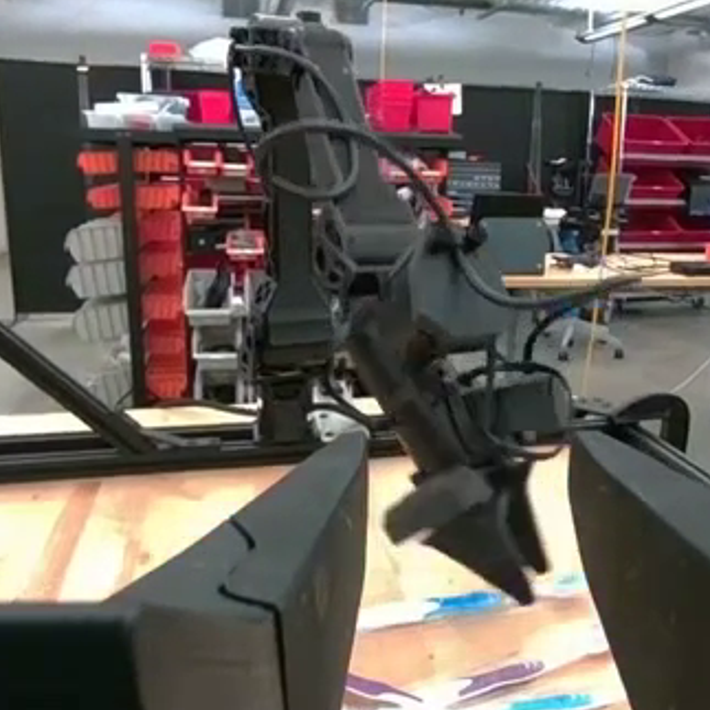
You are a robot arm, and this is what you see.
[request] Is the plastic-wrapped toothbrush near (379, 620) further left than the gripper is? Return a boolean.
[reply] true
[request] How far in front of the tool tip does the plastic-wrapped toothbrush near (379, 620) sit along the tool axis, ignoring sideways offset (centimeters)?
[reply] The plastic-wrapped toothbrush near (379, 620): 27.7 centimeters.
